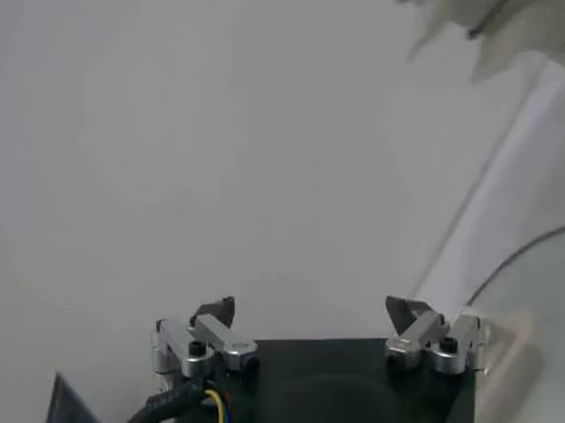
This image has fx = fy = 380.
Tell me the distance between pixel (x=2, y=364) and pixel (x=216, y=191).
a. 546 millimetres
b. 971 millimetres
-> a
Is pixel (x=440, y=305) located more distant from the camera compared to pixel (x=2, y=364)?
a. Yes
b. No
-> b
Distance from camera to pixel (x=220, y=369): does it exceed 300 millimetres?
a. No
b. Yes
-> a
Tell me by how much pixel (x=216, y=191) is farther from the camera than pixel (x=505, y=151).
a. 106 millimetres
b. 63 millimetres
-> a
Guess how far pixel (x=296, y=158) is from the lens.
a. 614 millimetres
b. 1090 millimetres
c. 346 millimetres
-> a
I want to know how far pixel (x=350, y=78) is from the camera.
a. 591 millimetres
b. 364 millimetres
-> a
Between pixel (x=505, y=151) and pixel (x=350, y=78), what's the distance?
a. 501 millimetres
b. 253 millimetres
-> b
